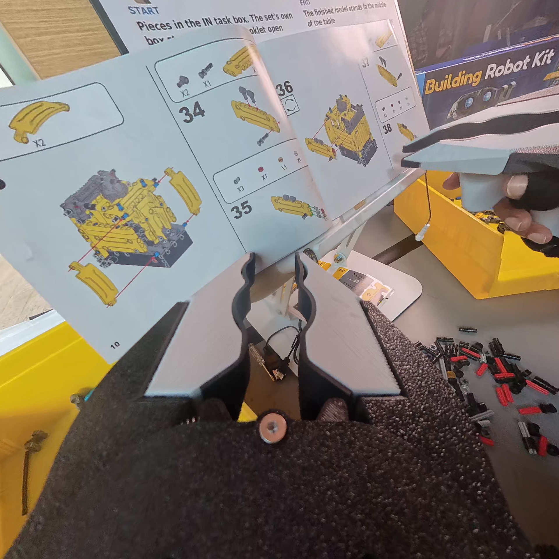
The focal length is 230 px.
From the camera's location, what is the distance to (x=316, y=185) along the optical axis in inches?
7.03

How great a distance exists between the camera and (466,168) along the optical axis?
167 mm

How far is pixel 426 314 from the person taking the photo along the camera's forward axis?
30.4 cm

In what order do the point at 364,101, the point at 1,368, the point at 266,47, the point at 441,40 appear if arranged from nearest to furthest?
the point at 266,47 → the point at 364,101 → the point at 1,368 → the point at 441,40

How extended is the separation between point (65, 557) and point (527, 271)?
0.39 meters

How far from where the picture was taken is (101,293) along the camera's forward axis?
0.12 meters

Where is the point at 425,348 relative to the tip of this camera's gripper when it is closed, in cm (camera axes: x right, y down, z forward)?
(16.5, 9.3, 11.3)

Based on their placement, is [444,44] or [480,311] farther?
[444,44]

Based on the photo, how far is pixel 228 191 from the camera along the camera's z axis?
0.449 feet

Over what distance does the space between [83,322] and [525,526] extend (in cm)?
31.1

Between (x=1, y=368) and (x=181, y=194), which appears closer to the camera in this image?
(x=181, y=194)

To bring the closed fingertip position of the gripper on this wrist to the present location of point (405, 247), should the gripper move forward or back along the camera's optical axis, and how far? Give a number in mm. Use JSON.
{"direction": "forward", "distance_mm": 256}

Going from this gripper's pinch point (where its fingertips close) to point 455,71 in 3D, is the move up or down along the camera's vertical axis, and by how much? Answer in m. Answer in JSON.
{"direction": "up", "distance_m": 0.320}

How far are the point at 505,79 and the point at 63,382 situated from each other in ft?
2.54

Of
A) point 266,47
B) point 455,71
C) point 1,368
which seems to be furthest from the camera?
point 455,71

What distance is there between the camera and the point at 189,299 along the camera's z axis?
0.10 meters

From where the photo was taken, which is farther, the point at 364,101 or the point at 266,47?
the point at 364,101

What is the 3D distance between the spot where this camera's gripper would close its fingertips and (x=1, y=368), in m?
0.30

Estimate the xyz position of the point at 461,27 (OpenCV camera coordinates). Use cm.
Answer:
(30.5, -42.2, 39.3)

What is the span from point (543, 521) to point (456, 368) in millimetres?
111

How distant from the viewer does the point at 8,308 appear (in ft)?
5.82

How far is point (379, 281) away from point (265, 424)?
1.099 feet

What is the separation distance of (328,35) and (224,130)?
0.14 metres

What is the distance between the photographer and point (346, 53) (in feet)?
0.65

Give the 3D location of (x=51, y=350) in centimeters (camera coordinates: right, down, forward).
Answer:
(-24.9, 7.7, 25.5)

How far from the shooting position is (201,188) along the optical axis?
0.429 feet

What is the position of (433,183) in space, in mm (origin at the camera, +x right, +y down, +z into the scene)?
(305, -191, 466)
